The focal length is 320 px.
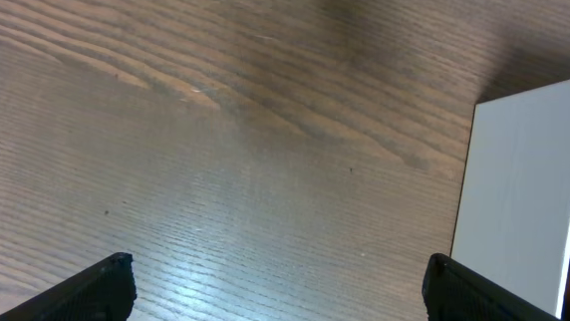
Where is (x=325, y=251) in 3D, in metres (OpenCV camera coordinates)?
(0.033, 0.076, 0.271)

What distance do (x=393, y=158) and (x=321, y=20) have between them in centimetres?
13.1

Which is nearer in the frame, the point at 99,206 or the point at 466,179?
the point at 99,206

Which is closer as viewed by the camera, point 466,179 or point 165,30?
point 165,30

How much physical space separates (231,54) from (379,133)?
0.460 feet

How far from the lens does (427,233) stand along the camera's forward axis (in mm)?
280

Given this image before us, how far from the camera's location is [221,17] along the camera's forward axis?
0.265m

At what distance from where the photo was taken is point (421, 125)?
0.919ft

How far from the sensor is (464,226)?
0.902 feet

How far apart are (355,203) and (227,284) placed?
0.409ft

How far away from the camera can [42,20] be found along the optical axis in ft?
0.828

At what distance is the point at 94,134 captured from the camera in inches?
10.04

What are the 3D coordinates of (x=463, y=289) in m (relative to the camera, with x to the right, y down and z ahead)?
(0.041, 0.030, 0.075)

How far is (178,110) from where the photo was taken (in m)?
0.261

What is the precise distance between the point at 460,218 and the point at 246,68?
0.731ft

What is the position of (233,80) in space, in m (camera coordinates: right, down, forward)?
(-0.043, -0.066, 0.266)

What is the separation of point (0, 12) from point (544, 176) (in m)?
0.417

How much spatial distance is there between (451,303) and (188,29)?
262mm

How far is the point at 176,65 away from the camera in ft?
0.858

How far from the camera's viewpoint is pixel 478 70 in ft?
0.936
